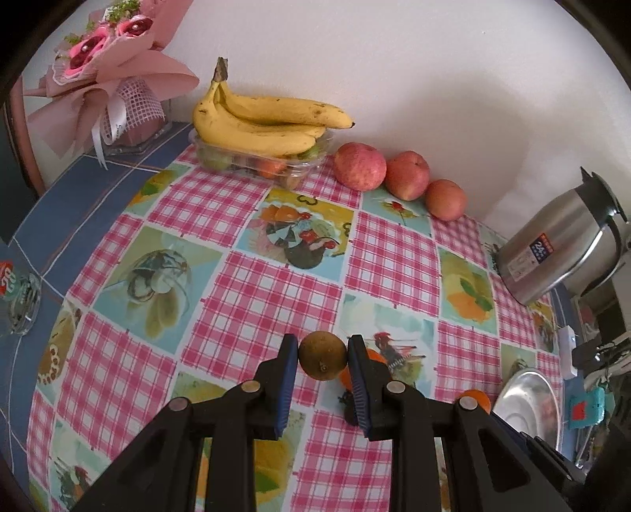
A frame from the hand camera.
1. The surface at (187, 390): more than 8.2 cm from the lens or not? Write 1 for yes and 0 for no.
1
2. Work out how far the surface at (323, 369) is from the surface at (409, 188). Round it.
31 cm
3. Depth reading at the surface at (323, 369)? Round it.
11 cm
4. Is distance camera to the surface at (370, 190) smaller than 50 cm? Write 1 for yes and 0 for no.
1
